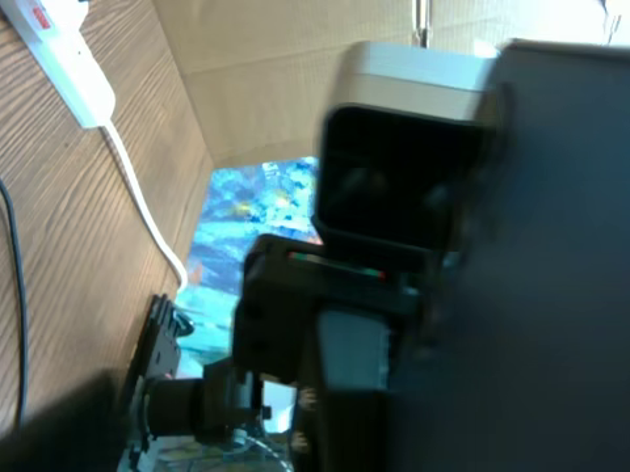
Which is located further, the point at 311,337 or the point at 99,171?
the point at 99,171

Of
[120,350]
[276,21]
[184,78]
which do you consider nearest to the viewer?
[120,350]

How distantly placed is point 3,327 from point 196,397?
21.1 cm

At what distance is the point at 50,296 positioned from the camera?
37.8 centimetres

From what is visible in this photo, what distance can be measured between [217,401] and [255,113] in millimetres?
569

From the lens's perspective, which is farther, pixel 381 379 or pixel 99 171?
pixel 99 171

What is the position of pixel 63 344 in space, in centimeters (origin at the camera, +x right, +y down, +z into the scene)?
(-24.0, 10.3, 38.9)

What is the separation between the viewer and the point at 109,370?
0.46m

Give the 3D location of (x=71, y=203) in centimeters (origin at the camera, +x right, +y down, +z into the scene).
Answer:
(-25.1, -3.3, 42.3)

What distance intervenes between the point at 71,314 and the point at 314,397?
37.9 centimetres

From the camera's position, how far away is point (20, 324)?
1.116 ft

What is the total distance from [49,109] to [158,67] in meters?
0.30

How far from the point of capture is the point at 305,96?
2.637 ft

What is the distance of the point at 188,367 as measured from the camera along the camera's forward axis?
2.038 ft

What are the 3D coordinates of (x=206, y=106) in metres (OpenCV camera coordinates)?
(-0.211, -0.251, 0.816)

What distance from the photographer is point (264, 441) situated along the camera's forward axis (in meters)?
0.42

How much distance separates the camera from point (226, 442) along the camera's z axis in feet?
1.36

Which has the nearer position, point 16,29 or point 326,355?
point 326,355

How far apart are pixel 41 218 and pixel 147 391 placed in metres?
0.23

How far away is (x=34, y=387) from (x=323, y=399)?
353 mm

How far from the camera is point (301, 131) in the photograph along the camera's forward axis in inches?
33.74

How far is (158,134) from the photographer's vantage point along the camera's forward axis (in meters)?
0.65

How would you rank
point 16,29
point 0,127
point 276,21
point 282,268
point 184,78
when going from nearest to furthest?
1. point 282,268
2. point 0,127
3. point 16,29
4. point 276,21
5. point 184,78
